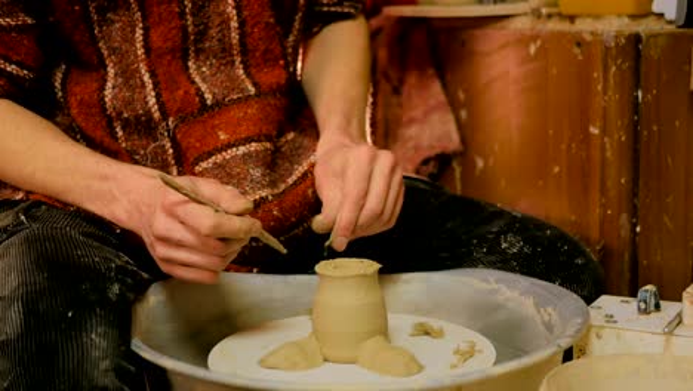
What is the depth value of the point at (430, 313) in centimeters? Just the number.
174
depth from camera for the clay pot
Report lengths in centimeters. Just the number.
157
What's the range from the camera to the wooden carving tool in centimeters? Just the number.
150
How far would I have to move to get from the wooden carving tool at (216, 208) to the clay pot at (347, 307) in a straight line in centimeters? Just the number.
17
